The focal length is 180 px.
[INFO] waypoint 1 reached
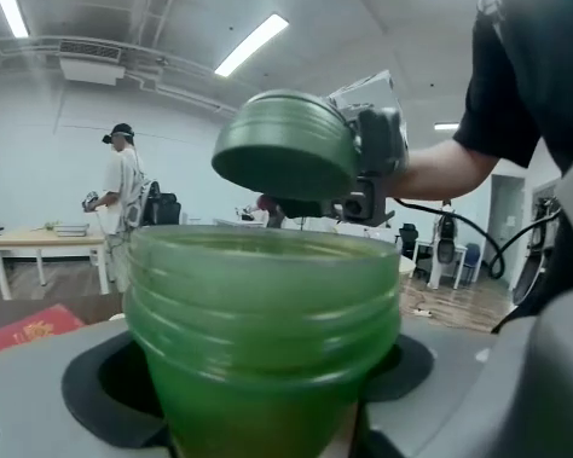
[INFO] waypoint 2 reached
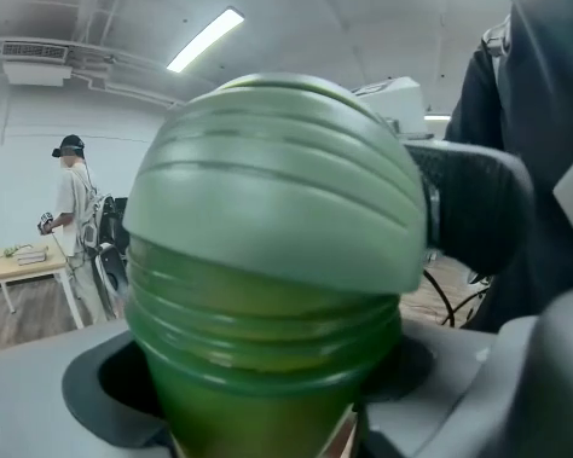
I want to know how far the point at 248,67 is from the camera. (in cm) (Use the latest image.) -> 268 cm.
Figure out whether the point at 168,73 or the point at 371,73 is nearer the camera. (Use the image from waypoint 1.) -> The point at 168,73.
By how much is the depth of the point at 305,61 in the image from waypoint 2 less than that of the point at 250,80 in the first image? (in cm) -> 47 cm.
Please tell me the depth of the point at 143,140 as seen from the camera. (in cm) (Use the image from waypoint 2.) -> 236 cm.
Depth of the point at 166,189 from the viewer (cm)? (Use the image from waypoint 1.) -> 275 cm.
